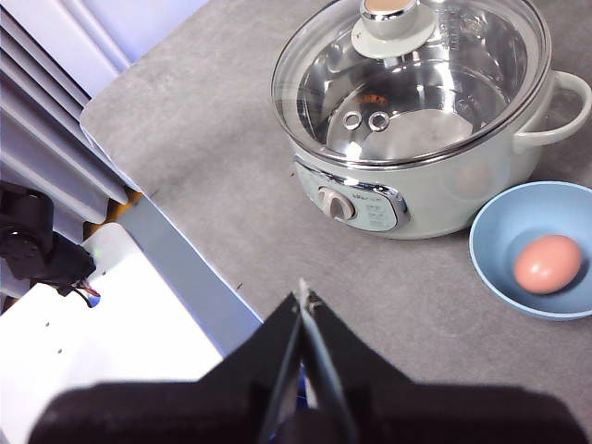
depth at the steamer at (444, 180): 33cm
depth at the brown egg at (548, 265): 34cm
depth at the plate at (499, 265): 38cm
